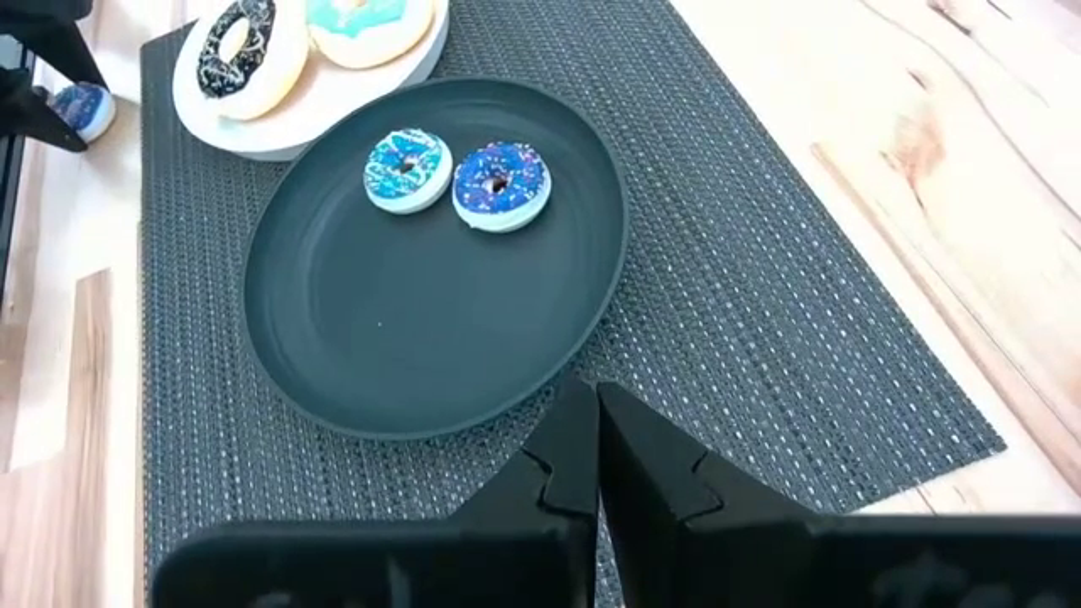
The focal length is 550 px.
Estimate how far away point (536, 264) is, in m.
0.264
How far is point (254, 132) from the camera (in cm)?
33.7
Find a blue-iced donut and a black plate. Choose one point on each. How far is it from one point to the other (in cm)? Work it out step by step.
Blue-iced donut: at (500, 176), depth ~ 27.8 cm
Black plate: at (418, 314), depth ~ 26.9 cm
Offset across the image ~ 8.0 cm
Depth offset = 27.8 - 26.9 = 0.9 cm
Distance = sqrt(offset across the image**2 + depth offset**2) = sqrt(8.0**2 + 0.9**2) = 8.1 cm
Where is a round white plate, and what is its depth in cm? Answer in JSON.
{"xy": [335, 90], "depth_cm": 35.1}
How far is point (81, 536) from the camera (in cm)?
27.0
